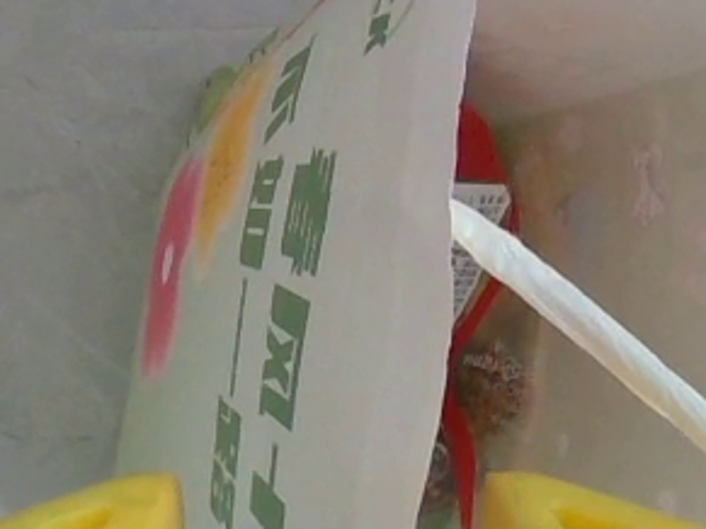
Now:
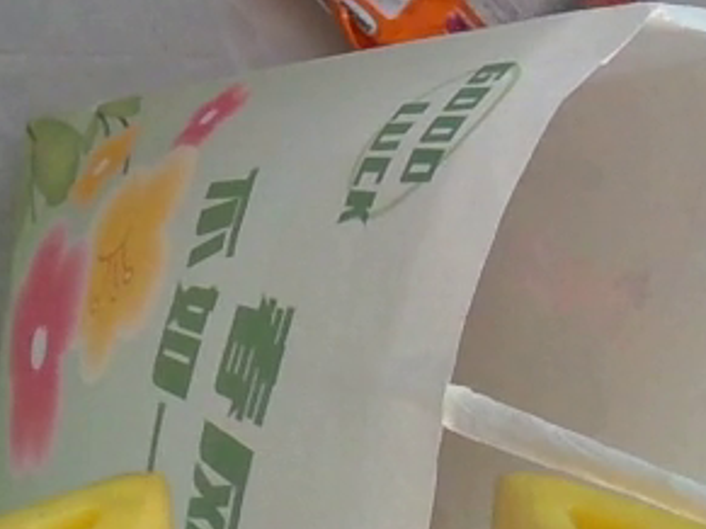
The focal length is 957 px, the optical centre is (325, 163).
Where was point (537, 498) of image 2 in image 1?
on the gripper
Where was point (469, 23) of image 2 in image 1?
out of view
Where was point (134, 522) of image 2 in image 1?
on the gripper
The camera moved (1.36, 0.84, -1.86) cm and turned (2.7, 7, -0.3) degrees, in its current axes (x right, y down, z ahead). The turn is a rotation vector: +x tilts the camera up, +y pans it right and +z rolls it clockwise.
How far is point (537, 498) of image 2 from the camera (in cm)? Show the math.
Same point in image 1: it moves with the camera, so can't triangulate
Depth by eye ≈ 8.2 cm
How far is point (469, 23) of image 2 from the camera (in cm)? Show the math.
Same point in image 1: out of view, so can't triangulate
Depth by eye ≈ 45.0 cm
